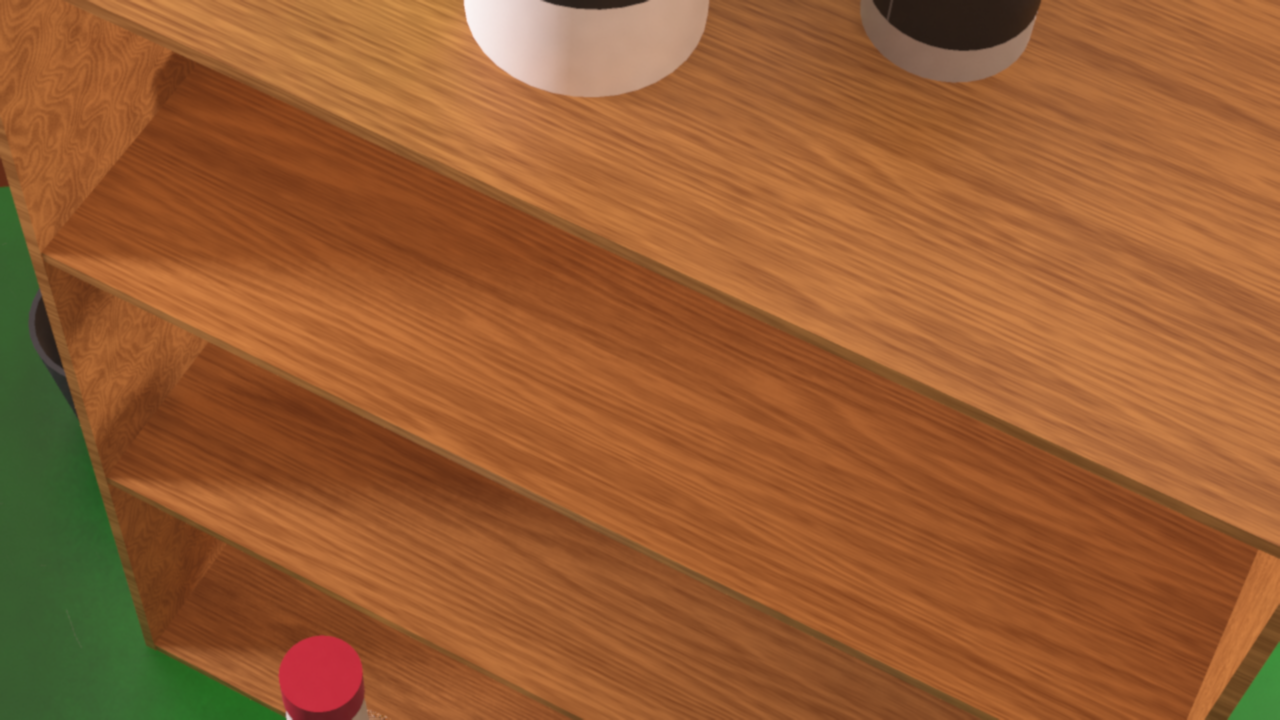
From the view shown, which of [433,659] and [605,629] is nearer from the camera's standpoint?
[605,629]

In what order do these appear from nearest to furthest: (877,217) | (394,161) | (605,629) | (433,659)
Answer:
(877,217), (394,161), (605,629), (433,659)

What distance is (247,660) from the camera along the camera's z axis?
114.6 centimetres

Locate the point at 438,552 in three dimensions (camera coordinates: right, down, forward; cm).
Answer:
(-8.7, 8.3, 99.3)

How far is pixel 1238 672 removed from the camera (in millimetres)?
682

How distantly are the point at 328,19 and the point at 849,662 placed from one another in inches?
15.80

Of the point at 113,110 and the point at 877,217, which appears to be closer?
the point at 877,217

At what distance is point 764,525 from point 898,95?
0.598 feet

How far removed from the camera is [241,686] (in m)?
1.138

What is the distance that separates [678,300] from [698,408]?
48 millimetres

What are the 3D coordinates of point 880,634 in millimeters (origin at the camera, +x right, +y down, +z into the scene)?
(83, 95, 793)

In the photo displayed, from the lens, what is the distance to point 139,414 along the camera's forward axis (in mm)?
1008

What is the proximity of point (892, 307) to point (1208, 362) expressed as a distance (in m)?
0.091

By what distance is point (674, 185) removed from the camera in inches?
26.74

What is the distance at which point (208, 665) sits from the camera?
1143mm

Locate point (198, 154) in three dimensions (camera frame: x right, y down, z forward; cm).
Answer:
(-17.1, -8.0, 88.8)

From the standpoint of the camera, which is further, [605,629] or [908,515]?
[605,629]

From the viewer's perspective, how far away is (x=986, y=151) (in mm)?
692

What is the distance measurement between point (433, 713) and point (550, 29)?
1.783ft

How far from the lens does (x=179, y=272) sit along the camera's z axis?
858mm

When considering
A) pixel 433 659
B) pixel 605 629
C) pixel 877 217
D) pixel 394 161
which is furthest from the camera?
pixel 433 659

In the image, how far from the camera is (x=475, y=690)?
45.03 inches

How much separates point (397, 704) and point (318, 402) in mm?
188
